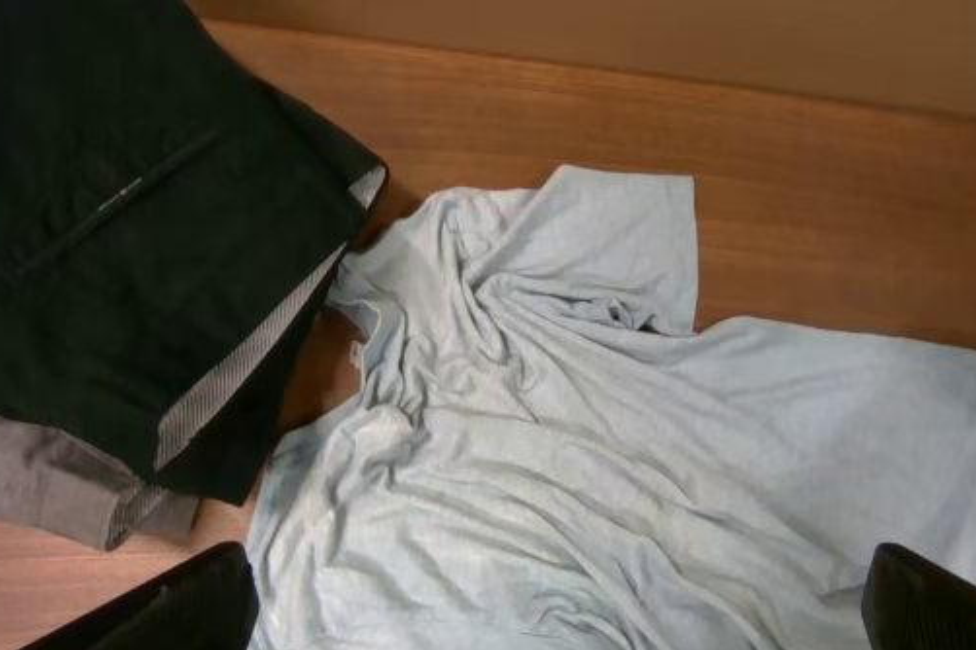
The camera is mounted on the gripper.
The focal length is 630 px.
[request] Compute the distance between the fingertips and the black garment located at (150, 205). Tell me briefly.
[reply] About 354 millimeters from the black garment located at (150, 205).
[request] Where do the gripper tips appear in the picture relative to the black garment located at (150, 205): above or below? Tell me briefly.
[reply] In the picture, the gripper tips are below the black garment located at (150, 205).
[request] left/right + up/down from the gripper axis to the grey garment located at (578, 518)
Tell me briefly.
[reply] The gripper should go 10 millimeters right and 229 millimeters down.
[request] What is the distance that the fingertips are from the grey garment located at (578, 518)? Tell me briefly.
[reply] About 360 millimeters from the grey garment located at (578, 518).
